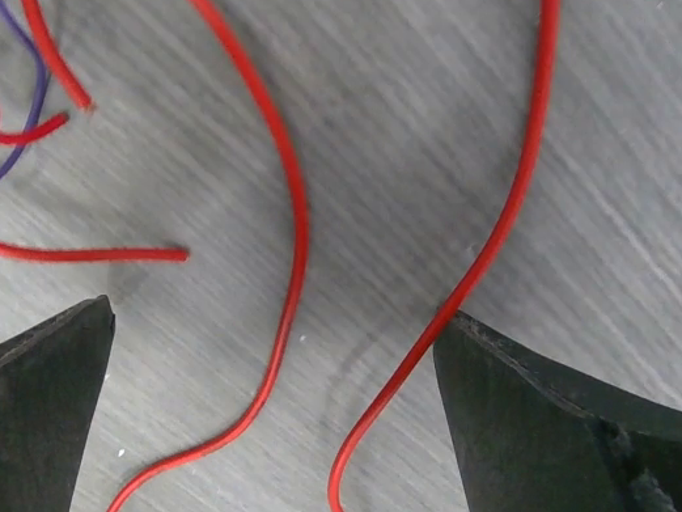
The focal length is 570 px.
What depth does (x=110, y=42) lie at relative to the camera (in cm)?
12.0

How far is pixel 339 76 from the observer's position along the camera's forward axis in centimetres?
12.4

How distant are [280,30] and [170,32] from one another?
2.4cm

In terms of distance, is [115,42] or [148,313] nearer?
[115,42]

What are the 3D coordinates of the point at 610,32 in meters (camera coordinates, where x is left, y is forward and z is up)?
(-0.054, 0.121, 0.046)

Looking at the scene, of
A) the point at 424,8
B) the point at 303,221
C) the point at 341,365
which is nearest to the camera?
the point at 424,8

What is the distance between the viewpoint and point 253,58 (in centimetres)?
12.2

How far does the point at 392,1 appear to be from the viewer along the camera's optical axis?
117 mm

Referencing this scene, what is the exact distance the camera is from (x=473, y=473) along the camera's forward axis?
0.12 metres

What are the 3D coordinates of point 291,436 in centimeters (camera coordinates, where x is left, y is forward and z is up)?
(1.6, 17.6, -5.6)

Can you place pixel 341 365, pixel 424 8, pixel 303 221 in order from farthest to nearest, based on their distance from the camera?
pixel 341 365, pixel 303 221, pixel 424 8

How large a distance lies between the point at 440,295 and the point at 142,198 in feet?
0.26

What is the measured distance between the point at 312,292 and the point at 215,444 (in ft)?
0.21

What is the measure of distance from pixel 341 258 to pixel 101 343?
65mm

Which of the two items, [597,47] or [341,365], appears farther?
[341,365]

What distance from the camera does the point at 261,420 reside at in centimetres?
17.3

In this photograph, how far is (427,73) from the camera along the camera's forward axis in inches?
4.88

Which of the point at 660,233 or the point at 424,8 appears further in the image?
the point at 660,233

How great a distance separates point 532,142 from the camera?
129 millimetres

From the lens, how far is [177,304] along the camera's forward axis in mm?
153

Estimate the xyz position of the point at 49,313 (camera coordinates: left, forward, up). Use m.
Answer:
(0.084, 0.155, -0.017)

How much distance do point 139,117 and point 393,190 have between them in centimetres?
6.2

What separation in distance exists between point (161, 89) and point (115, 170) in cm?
2.4
